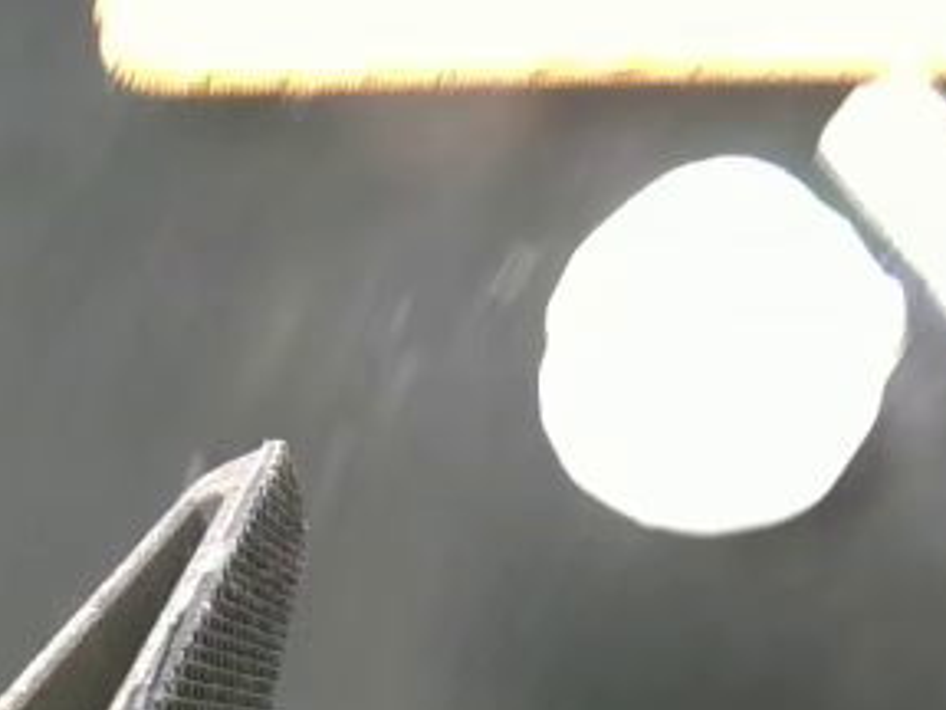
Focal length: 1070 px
Query: How wide should I open the fingers to get around the white dish in inches? Answer in a sentence.
Result: From the image, the width of the white dish is estimated at 4.3 inches.
Query: depth from camera for the white dish
Report lengths in inches. Answer in a sentence.
Result: The white dish appears at a camera distance of 13.3 inches.
